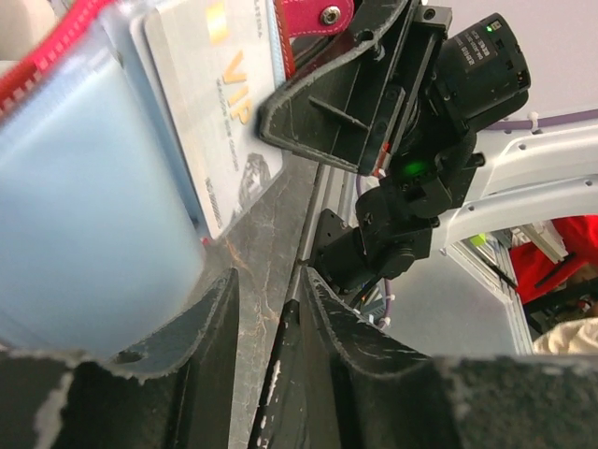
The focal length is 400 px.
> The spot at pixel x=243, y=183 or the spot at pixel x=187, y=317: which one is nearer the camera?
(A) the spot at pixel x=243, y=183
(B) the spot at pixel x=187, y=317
(B)
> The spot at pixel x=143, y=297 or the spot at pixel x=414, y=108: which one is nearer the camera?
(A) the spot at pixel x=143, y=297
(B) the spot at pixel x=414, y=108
(A)
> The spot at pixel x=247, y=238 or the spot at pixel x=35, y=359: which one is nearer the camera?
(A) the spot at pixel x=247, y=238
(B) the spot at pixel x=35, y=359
(B)
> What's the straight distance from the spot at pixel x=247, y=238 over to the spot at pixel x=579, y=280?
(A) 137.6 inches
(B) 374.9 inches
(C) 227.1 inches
(A)
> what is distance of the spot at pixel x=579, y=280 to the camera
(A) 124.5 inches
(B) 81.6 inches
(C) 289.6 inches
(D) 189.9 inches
(A)
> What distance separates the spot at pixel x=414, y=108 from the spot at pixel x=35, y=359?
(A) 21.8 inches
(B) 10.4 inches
(B)
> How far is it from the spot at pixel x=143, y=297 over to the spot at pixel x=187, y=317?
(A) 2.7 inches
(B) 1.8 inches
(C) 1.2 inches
(B)
